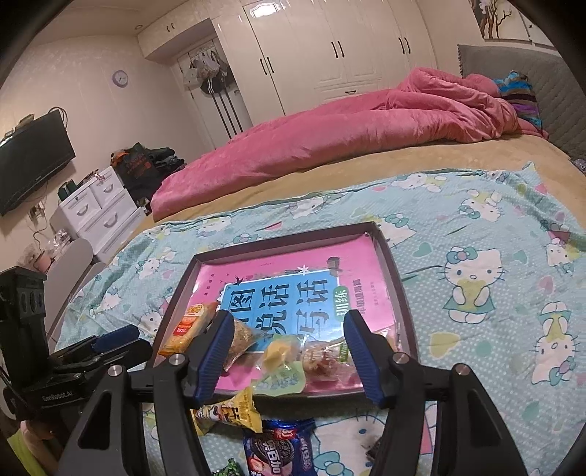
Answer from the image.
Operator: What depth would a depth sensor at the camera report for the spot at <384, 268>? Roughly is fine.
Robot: 0.27 m
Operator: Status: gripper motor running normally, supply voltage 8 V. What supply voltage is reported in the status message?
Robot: 8 V.
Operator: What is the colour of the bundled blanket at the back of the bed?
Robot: The bundled blanket is pinkish red.
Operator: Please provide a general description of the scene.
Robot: The scene shows a bedroom in which a shallow tray holding several packaged items rests on a patterned bedspread, with further packages in front of it. Black gripper parts extend into the foreground. A bundled blanket, tall cupboards, a chest of drawers and a wall-mounted screen are visible behind the tray.
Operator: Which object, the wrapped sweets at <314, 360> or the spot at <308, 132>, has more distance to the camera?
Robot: the spot at <308, 132>
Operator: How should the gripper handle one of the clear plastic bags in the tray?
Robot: It should grip the bag gently by a loose fold of plastic, so that the contents are not crushed.
